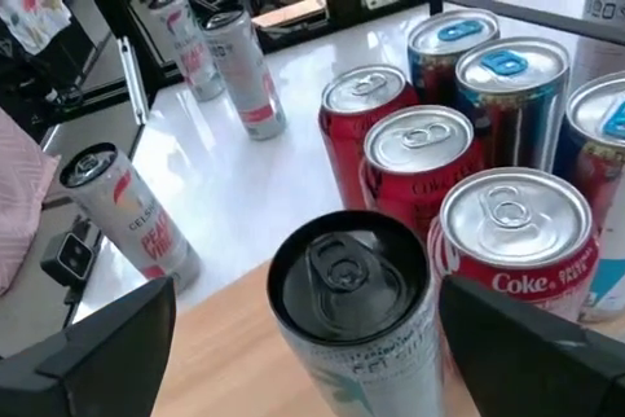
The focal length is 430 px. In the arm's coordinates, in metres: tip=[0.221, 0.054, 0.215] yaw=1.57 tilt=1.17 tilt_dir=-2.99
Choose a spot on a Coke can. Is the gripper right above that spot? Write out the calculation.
Coke can: pixel (370, 91)
Where the gripper would land: (337, 360)
Error right in the image ≈ 0.039 m
Error up in the image ≈ 0.181 m
Image right, in the arm's axes = (cos(yaw), sin(yaw)) = (cos(1.57), sin(1.57)) = (0.001, 1.000)
Image up, in the arm's axes = (-sin(yaw), cos(yaw)) = (-1.000, 0.001)
Move = error right × image right + error up × image up = 0.039 × (0.001, 1.000) + 0.181 × (-1.000, 0.001) = (-0.181, 0.039) m
Goal = tip + move = (0.221, 0.054) + (-0.181, 0.039) = (0.040, 0.093) m
Length of the move = √((-0.181)² + 0.039²) = 0.185 m
Lined up (within 0.02 m)? 0.185 ≥ 0.02, so no
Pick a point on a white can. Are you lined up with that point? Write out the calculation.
White can: pixel (227, 27)
Where the gripper would land: (337, 360)
Error right in the image ≈ -0.076 m
Error up in the image ≈ 0.413 m
Image right, in the arm's axes = (cos(yaw), sin(yaw)) = (cos(1.57), sin(1.57)) = (0.001, 1.000)
Image up, in the arm's axes = (-sin(yaw), cos(yaw)) = (-1.000, 0.001)
Move = error right × image right + error up × image up = -0.076 × (0.001, 1.000) + 0.413 × (-1.000, 0.001) = (-0.413, -0.076) m
Goal = tip + move = (0.221, 0.054) + (-0.413, -0.076) = (-0.192, -0.022) m
Length of the move = √((-0.413)² + (-0.076)²) = 0.420 m
Lined up (within 0.02 m)? 0.420 ≥ 0.02, so no
